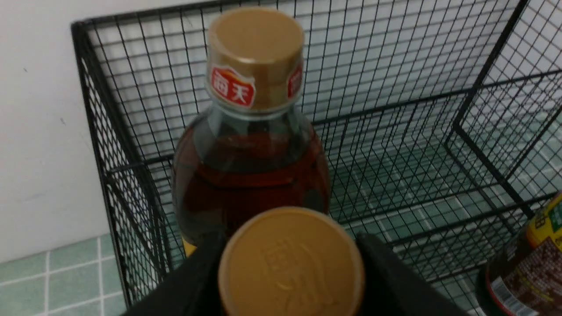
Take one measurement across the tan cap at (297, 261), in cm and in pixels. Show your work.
True size ~ 3.2 cm
Edge pixels: (220, 261), (362, 261)
Size in pixels = 362 - 220 = 142 px
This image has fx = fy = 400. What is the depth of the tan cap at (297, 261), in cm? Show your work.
Distance = focal length * true size / size in pixels = 400 * 3.2 / 142 = 9.0 cm
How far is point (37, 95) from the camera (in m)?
0.27
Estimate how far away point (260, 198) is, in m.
0.17
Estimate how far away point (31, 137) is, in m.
0.29
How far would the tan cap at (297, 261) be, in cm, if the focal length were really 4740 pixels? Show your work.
Distance = focal length * true size / size in pixels = 4740 * 3.2 / 142 = 106.8 cm
